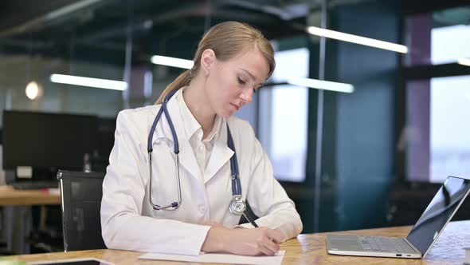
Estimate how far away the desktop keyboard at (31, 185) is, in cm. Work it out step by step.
Opposite edges: (11, 185), (58, 185)
True size ≈ 30.9 cm
Size in the image = 58 - 11 = 47 px
Focal length ≈ 610 px
Distance from the camera = focal length · true size / size in the image = 610 · 30.9 / 47 = 401.0 cm
